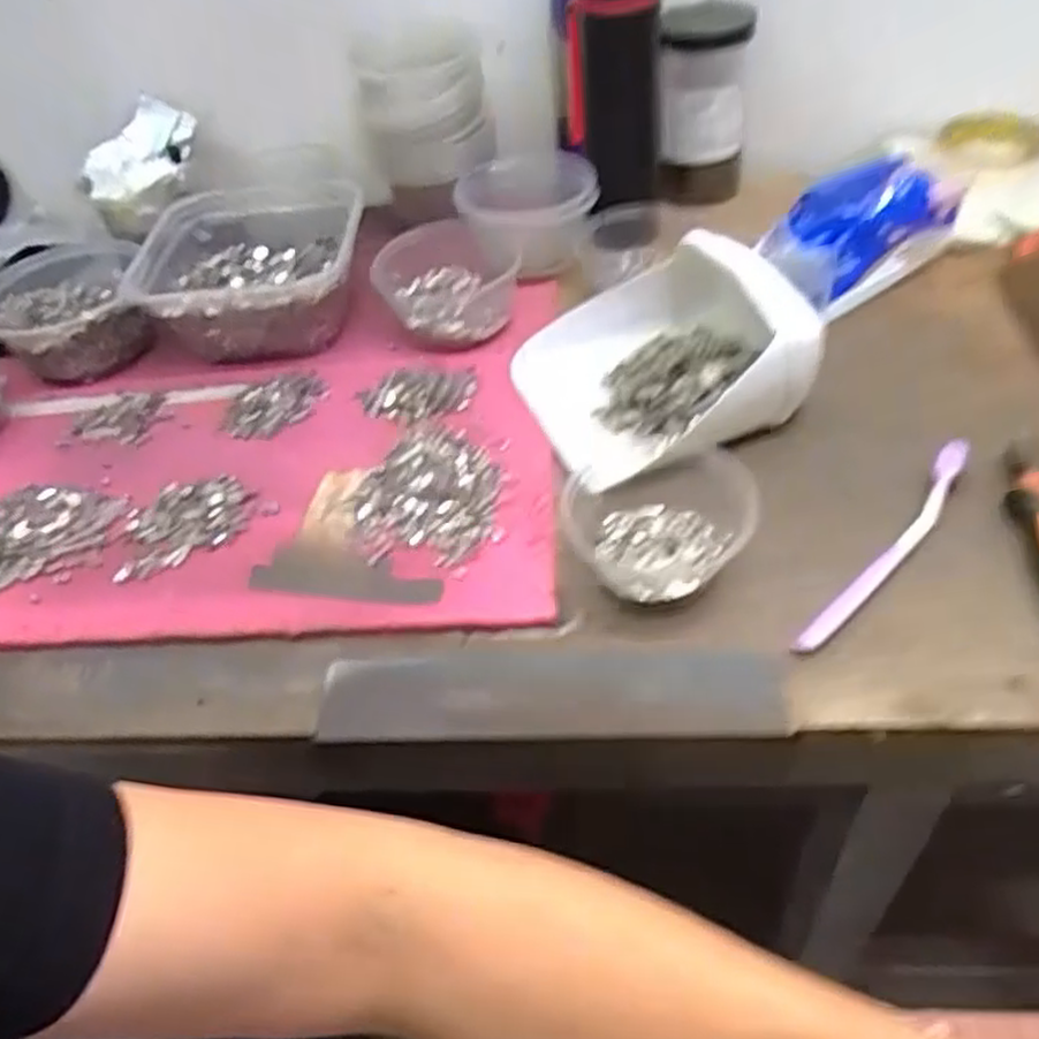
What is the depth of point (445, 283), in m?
0.652
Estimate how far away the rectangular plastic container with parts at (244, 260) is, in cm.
73.1
